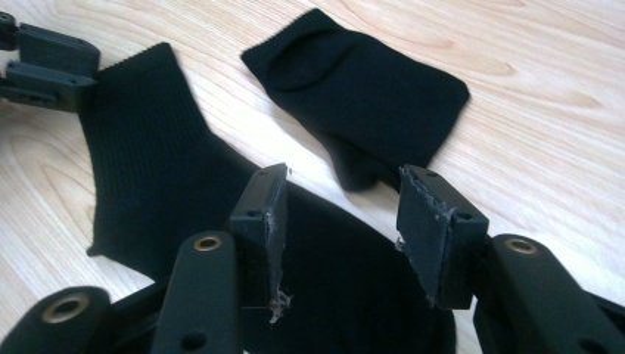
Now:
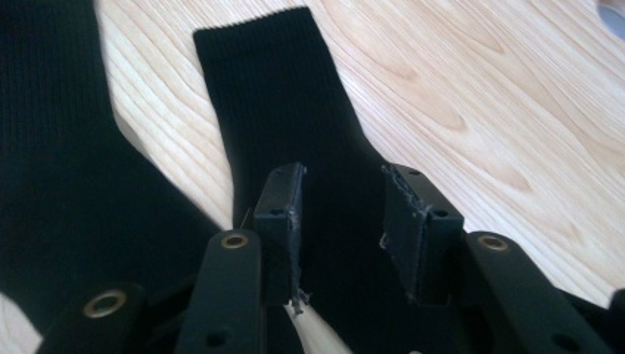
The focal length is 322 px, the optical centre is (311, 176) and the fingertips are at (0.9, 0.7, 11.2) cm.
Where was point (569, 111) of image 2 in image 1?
[610, 32]
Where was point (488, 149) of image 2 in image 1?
[543, 82]
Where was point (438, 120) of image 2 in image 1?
[486, 71]
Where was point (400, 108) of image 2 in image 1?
[448, 71]
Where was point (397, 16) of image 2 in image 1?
[418, 5]
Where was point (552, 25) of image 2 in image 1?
out of view
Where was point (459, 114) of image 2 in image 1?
[504, 62]
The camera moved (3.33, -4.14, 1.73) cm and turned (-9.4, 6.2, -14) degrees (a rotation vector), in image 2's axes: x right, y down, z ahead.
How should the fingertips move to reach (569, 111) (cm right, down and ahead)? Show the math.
In image 1: (610, 32)
Lens distortion: small
Corrected for the turn = (610, 32) rotated by (9.4, -6.2, 14) degrees = (598, 55)
Shift in y = 55 − 111 = -56 px
Pixels from centre = 55 − 176 = -121 px
Depth = (focal length × move down − pixels from centre × move ahead) ÷ shift = (322 × (-4.14) − (-121) × 1.73) ÷ (-56) = (-1333.08 − (-209.33)) ÷ (-56) = -1123.75 ÷ (-56) = 20.1 cm
Right of the camera ≈ 16.3 cm
Down from the camera ≈ -4.1 cm
Offset = (right, down, depth) − fingertips = (16.3, -4.1, 20.1) − (0.9, 0.7, 11.2) = (15.4, -4.8, 8.9) cm
Is that point where the fingertips would close? no
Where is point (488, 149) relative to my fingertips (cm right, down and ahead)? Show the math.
In image 1: (543, 82)
Lens distortion: small
Corrected for the turn = (543, 82) rotated by (9.4, -6.2, 14) degrees = (524, 86)
Shift in y = 86 − 149 = -63 px
Pixels from centre = 86 − 176 = -90 px
Depth = (focal length × move down − pixels from centre × move ahead) ÷ shift = (322 × (-4.14) − (-90) × 1.73) ÷ (-63) = (-1333.08 − (-155.7)) ÷ (-63) = -1177.38 ÷ (-63) = 18.7 cm
Right of the camera = (x − centre x) × depth ÷ focal length = (488 − 311) × 18.7 ÷ 322 = 10.3 cm
Down from the camera = (y − centre y) × depth ÷ focal length = (149 − 176) × 18.7 ÷ 322 = -1.6 cm
Offset = (right, down, depth) − fingertips = (10.3, -1.6, 18.7) − (0.9, 0.7, 11.2) = (9.4, -2.3, 7.5) cm
Is that point where the fingertips would close? no
